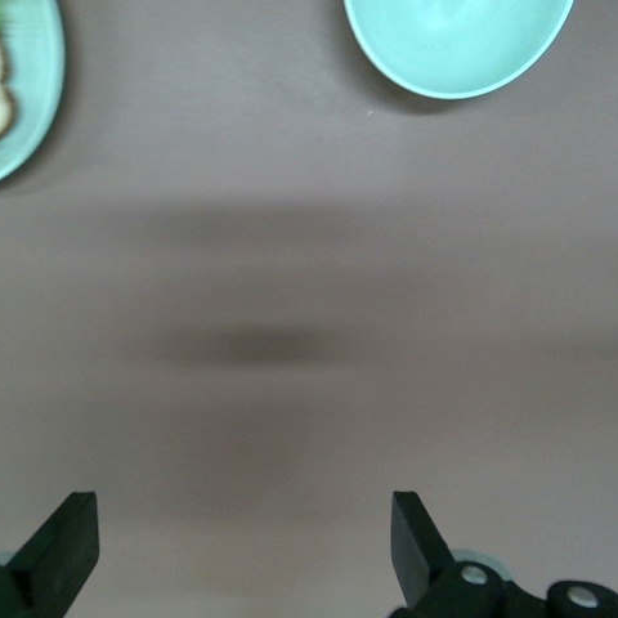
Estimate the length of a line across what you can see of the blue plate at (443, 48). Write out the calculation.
Actual size ≈ 10.5 cm
Edges: (363, 49), (545, 49)
Size in the image = 545 − 363 = 182 px
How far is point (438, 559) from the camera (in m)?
0.114
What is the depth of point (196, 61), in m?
0.334
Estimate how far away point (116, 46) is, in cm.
33.1
